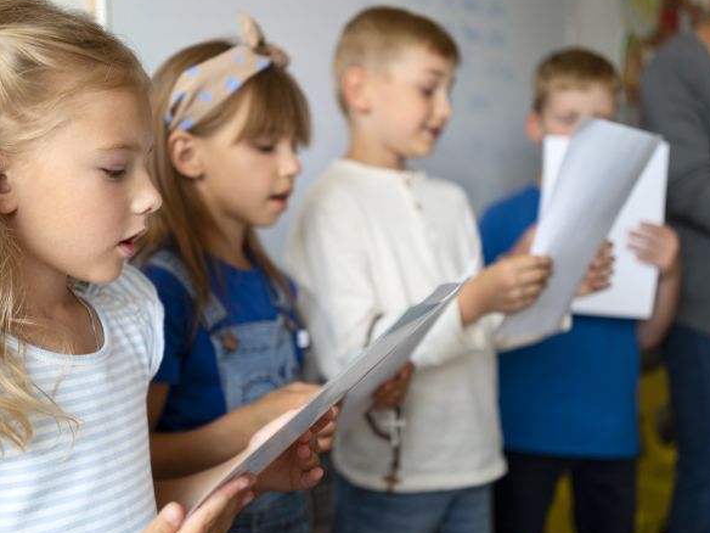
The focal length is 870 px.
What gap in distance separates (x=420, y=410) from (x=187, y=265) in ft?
1.58

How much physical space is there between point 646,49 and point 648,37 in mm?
43

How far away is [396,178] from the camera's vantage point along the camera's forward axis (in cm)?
140

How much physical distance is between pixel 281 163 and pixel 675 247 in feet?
2.68

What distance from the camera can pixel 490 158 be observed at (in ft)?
7.12

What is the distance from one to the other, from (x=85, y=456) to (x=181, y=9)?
836 millimetres

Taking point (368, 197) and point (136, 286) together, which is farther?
point (368, 197)

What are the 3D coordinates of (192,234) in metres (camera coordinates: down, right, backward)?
(-0.04, -0.20, -1.09)

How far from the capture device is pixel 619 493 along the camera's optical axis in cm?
164

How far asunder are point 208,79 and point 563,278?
597 millimetres

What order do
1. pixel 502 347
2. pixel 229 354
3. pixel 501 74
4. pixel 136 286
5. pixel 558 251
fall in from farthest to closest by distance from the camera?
pixel 501 74, pixel 502 347, pixel 558 251, pixel 229 354, pixel 136 286

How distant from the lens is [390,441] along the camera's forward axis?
4.33 feet

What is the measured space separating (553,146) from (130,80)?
34.8 inches

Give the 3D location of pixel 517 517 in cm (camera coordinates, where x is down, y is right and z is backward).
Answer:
(46, 30, -161)

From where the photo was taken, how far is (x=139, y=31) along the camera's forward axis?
128cm

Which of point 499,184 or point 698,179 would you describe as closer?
point 698,179

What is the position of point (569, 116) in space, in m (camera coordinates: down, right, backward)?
(-0.31, 0.44, -1.79)

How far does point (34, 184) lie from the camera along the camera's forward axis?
0.71 metres

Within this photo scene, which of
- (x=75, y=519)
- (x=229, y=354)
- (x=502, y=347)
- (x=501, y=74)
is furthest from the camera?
(x=501, y=74)

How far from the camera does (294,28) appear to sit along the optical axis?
5.15 ft

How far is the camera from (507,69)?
7.28 feet

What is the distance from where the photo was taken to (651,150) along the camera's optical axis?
125cm

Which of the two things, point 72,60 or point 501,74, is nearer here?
point 72,60
